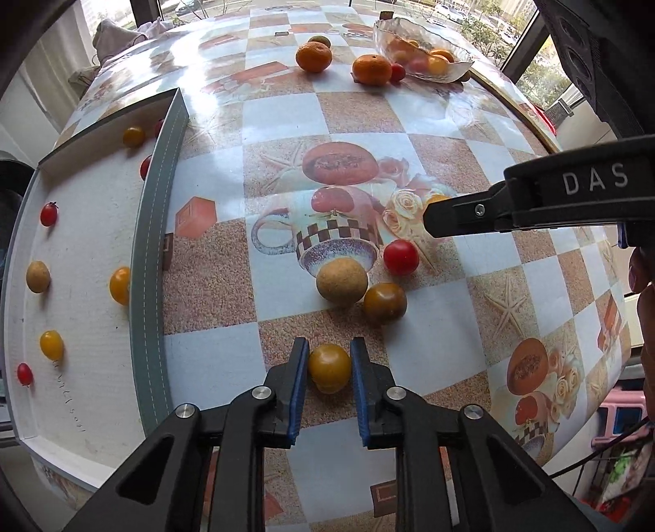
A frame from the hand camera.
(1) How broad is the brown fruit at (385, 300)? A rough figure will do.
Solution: Roughly 2 centimeters.
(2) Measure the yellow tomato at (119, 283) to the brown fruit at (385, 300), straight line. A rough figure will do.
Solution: approx 15 centimeters
